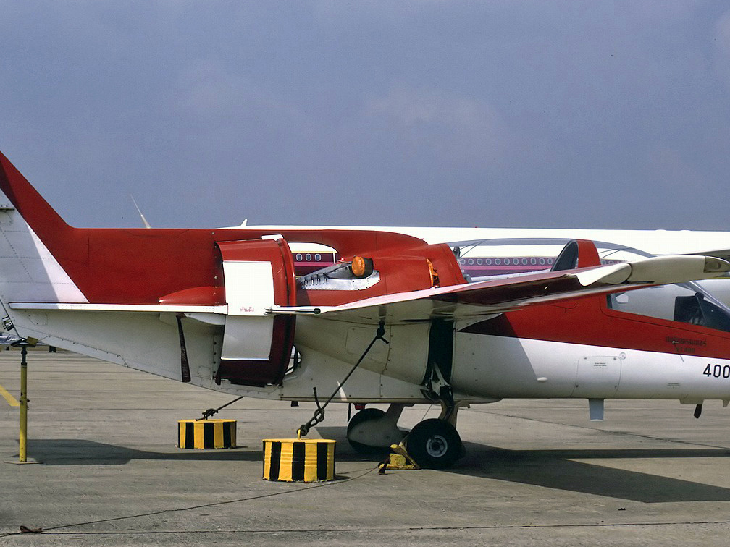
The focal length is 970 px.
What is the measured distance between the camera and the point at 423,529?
8.46 meters

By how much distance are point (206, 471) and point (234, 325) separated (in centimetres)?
186

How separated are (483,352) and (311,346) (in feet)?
7.42

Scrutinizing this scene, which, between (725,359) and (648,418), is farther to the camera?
(648,418)

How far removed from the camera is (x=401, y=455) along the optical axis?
12.1 meters

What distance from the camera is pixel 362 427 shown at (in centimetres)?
1316

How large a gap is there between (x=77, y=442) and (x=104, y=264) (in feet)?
12.4

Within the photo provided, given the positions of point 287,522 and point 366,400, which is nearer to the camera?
point 287,522

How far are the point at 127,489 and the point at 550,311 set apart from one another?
5905mm

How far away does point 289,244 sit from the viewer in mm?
13078

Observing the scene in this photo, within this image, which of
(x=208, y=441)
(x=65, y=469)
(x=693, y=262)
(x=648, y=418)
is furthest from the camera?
(x=648, y=418)

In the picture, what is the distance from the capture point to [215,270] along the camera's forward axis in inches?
484

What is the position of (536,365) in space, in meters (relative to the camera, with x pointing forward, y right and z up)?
(12.76, 2.25, -1.22)

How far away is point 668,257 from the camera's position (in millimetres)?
8247

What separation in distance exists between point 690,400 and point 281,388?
5690 millimetres

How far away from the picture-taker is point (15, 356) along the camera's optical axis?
56488 millimetres

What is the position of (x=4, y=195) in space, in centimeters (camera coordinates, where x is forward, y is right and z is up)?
(1198, -448, 97)

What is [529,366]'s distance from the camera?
41.8 ft

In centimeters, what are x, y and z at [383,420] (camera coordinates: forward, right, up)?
(1320, 25, -201)

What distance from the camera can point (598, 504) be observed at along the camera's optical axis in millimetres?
9888

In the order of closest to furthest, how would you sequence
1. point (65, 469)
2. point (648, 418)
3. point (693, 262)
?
point (693, 262) < point (65, 469) < point (648, 418)

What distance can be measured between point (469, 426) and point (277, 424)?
139 inches

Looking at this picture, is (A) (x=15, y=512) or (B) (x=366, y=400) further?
(B) (x=366, y=400)
